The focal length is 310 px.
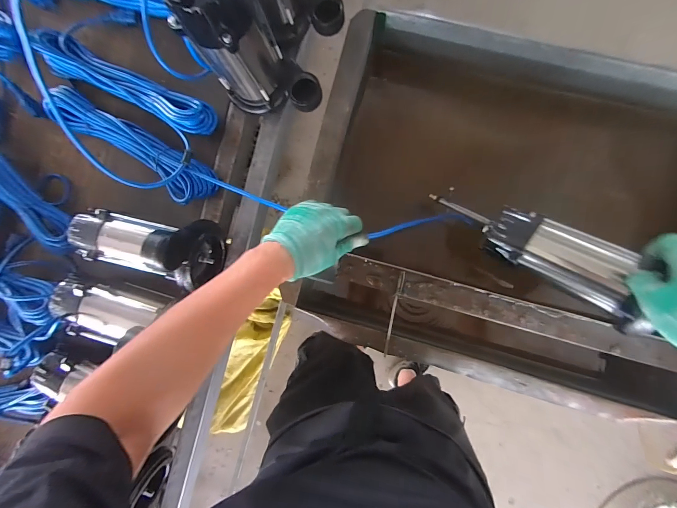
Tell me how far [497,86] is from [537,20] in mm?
1233

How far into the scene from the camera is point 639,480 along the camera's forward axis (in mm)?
1165

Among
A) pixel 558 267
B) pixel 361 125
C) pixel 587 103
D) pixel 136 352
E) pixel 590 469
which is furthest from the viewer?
pixel 590 469

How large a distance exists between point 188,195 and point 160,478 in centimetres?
52.1

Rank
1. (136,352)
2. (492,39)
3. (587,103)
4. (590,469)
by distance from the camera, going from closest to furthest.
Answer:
(136,352)
(492,39)
(587,103)
(590,469)

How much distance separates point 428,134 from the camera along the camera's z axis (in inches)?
31.13

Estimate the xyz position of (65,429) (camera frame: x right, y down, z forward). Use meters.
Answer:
(-0.209, 0.134, 0.232)

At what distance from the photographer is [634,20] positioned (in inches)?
52.80

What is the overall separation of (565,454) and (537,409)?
203 millimetres

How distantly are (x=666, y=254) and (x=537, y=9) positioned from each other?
171.9 centimetres

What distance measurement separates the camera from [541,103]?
654mm

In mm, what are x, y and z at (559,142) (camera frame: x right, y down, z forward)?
(472, -238, 656)

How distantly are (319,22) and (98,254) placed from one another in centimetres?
52.9

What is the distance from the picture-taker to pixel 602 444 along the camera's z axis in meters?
1.177

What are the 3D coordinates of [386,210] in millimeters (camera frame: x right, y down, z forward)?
(136, -122, 865)

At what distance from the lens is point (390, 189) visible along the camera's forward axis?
853mm

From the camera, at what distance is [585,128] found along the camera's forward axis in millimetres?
629

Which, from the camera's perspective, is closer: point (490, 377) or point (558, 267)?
point (558, 267)

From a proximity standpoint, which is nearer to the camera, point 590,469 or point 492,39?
point 492,39

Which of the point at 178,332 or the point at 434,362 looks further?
the point at 434,362

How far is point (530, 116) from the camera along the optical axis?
674 millimetres

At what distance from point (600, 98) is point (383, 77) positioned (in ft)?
1.476

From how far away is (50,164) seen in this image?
590 millimetres
